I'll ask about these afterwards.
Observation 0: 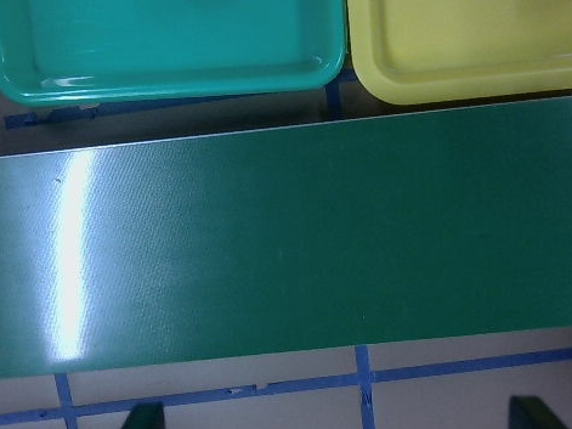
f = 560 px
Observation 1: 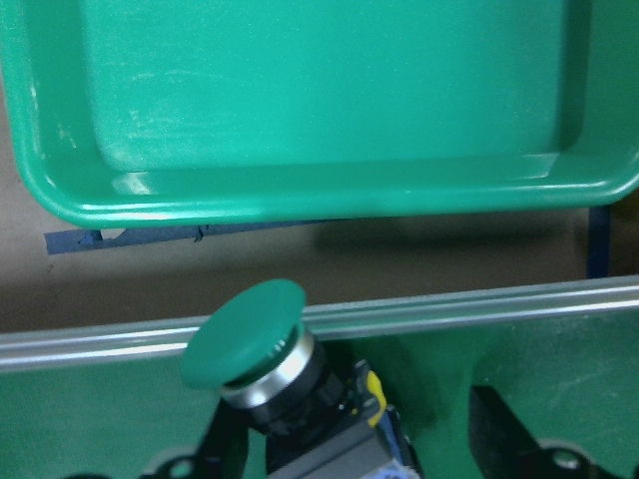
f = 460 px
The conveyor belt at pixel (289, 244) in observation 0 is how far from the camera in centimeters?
37 cm

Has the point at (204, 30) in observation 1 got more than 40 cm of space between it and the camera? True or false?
False

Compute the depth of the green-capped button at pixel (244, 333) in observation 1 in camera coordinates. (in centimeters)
13 cm

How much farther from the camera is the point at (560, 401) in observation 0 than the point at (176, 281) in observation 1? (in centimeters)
24 cm

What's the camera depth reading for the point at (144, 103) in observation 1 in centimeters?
19 cm

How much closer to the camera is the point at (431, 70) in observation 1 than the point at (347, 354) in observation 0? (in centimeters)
26 cm

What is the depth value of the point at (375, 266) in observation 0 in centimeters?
37 cm

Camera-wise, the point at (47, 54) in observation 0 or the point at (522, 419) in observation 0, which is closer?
The point at (522, 419) in observation 0

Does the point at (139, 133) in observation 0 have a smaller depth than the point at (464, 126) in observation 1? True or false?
False

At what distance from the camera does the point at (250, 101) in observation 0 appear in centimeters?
42 cm

